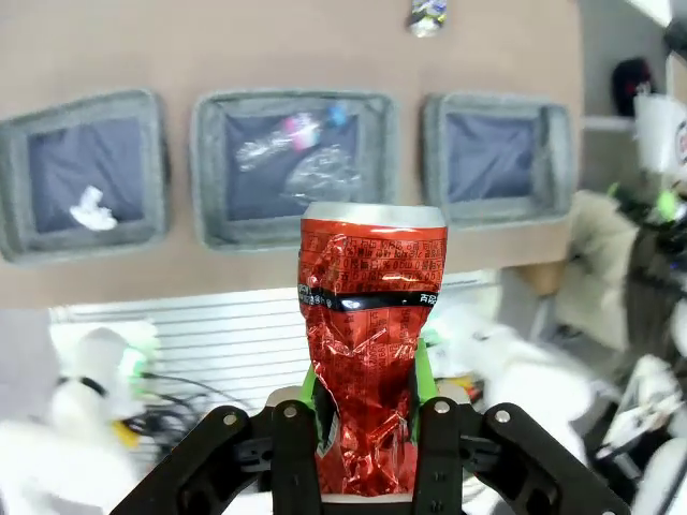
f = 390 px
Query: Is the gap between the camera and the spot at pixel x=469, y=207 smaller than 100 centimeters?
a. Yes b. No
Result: a
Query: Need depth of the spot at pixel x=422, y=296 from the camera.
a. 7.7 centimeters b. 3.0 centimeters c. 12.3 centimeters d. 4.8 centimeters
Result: c
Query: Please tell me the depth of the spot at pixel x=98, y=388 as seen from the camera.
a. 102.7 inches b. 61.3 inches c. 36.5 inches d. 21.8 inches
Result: d
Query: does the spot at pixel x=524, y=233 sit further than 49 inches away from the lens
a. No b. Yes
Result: a
